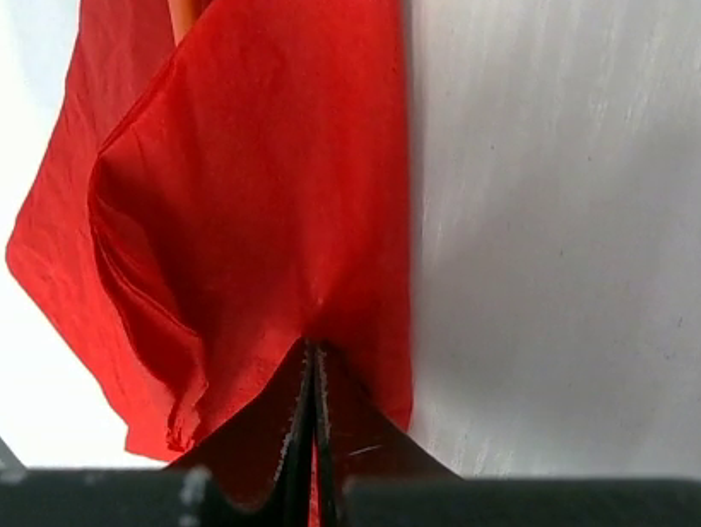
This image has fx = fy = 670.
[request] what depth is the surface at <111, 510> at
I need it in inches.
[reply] 1.3 in
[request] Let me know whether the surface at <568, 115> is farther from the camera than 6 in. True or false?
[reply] false
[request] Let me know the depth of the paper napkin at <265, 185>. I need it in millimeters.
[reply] 145 mm
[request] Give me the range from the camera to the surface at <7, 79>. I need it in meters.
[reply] 0.234 m
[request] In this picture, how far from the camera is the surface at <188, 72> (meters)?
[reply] 0.142 m
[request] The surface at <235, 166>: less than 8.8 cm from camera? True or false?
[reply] false
